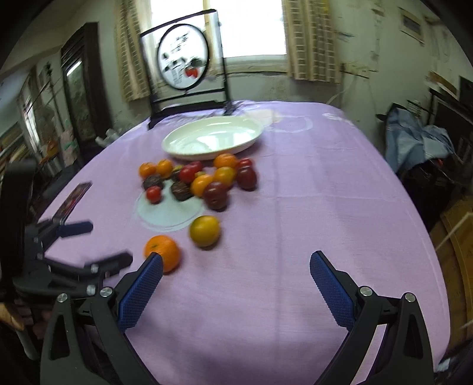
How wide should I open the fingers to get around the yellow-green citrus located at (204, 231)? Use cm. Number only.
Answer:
4.0
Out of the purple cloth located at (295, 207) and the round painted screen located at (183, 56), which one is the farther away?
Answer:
round painted screen
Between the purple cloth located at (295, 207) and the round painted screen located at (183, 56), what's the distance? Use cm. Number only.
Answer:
67.6
